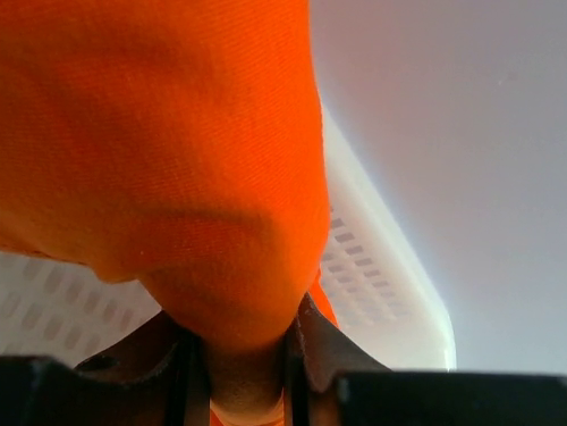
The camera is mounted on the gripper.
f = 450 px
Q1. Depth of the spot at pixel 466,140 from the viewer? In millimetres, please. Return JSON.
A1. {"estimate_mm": 154}

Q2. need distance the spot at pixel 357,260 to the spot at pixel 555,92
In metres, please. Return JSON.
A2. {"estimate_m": 0.105}

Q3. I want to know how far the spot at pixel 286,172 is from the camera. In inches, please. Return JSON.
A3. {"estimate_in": 3.4}

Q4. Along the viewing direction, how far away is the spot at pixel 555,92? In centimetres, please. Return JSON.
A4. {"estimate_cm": 13.1}

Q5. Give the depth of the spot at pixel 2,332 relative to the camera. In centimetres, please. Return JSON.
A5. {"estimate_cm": 15.2}

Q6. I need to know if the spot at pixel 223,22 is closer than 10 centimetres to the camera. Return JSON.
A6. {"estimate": true}

